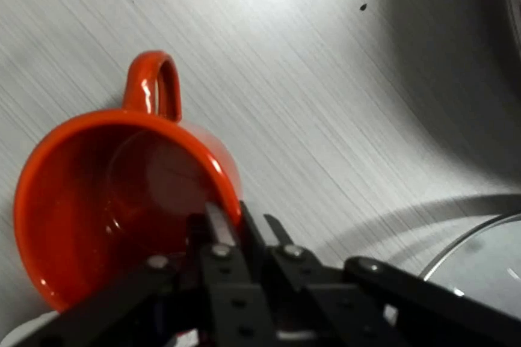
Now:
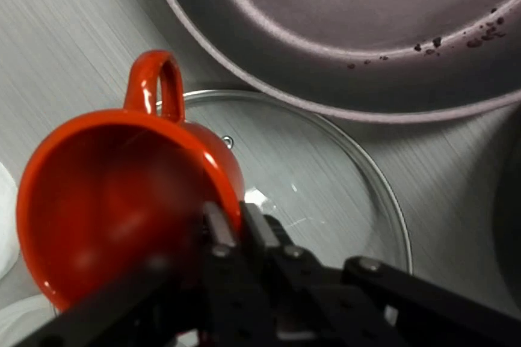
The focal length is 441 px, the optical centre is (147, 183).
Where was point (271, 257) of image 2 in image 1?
on the gripper
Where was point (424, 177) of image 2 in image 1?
out of view
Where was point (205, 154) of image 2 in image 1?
moved
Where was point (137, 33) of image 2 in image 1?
[397, 147]
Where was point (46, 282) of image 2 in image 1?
moved
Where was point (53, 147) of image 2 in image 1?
moved
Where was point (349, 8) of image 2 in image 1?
out of view
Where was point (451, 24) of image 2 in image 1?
out of view
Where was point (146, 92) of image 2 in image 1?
moved
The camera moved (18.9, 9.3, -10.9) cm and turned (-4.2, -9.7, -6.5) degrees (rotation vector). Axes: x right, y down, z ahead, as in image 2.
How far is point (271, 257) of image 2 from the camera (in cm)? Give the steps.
In image 1: it moves with the camera, so can't triangulate
Estimated depth ≈ 13.1 cm
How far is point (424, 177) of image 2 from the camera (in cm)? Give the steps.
In image 1: out of view, so can't triangulate
Estimated depth ≈ 31.2 cm
